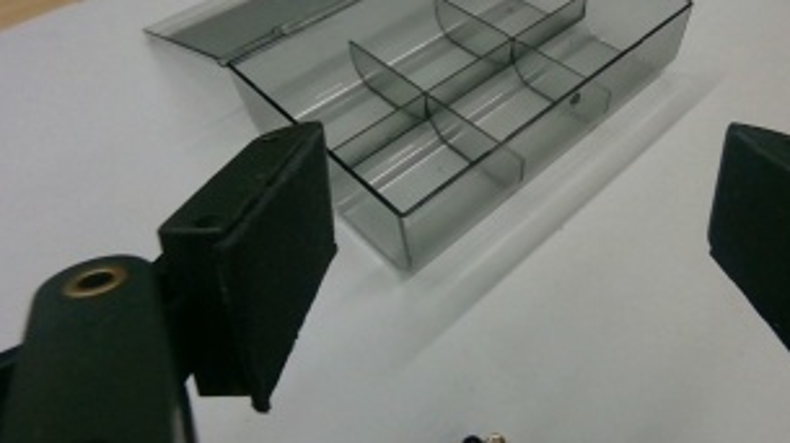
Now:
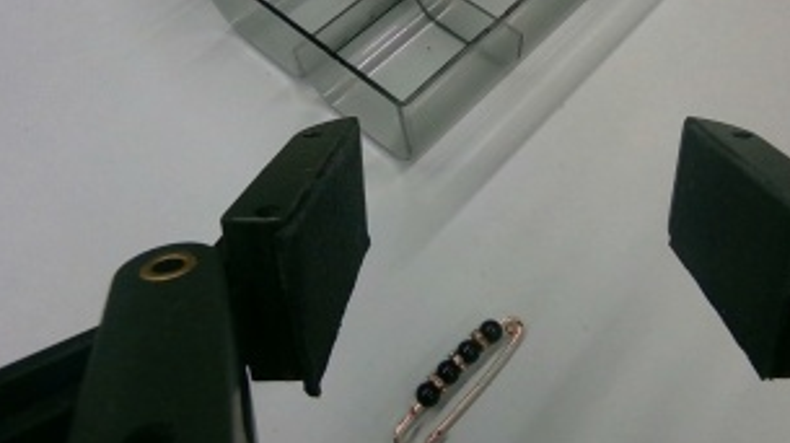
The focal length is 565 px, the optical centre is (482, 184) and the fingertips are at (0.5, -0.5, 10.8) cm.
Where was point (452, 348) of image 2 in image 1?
out of view
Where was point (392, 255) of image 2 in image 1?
[382, 362]
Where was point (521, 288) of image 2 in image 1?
[509, 405]
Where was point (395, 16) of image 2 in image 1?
[411, 138]
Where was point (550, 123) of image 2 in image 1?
[549, 243]
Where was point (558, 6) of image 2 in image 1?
[561, 136]
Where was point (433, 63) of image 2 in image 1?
[438, 180]
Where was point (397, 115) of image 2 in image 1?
[398, 225]
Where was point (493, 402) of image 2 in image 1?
out of view
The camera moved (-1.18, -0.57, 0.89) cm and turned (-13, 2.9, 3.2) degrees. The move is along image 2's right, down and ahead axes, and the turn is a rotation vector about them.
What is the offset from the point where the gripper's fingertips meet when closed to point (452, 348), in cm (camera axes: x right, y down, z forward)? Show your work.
In image 1: out of view, so can't triangulate
Depth by eye ≈ 18.5 cm
Right of the camera = (x − centre x) × depth ÷ focal length = (452 − 482) × 18.5 ÷ 565 = -1.0 cm
Down from the camera = (y − centre y) × depth ÷ focal length = (348 − 184) × 18.5 ÷ 565 = 5.4 cm
Offset = (right, down, depth) − fingertips = (-1.0, 5.4, 18.5) − (0.5, -0.5, 10.8) = (-1.5, 5.9, 7.7) cm
If I closed now, would that point be between the fingertips? no
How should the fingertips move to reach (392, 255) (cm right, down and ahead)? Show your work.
In image 1: (382, 362)
Lens distortion: small
Without the rotation = (382, 362) rotated by (13, -2.9, -3.2) degrees = (364, 235)
Disparity in x = 364 − 392 = -28 px
Pixels from centre = 364 − 482 = -118 px
Depth = (focal length × move right − pixels from centre × move ahead) ÷ disparity = (565 × (-1.18) − (-118) × 0.89) ÷ (-28) = (-666.7 − (-105.02)) ÷ (-28) = -561.68 ÷ (-28) = 20.1 cm
Right of the camera = (x − centre x) × depth ÷ focal length = (392 − 482) × 20.1 ÷ 565 = -3.2 cm
Down from the camera = (y − centre y) × depth ÷ focal length = (255 − 184) × 20.1 ÷ 565 = 2.5 cm
Offset = (right, down, depth) − fingertips = (-3.2, 2.5, 20.1) − (0.5, -0.5, 10.8) = (-3.7, 3.0, 9.3) cm
If I closed now, would that point be between the fingertips? no
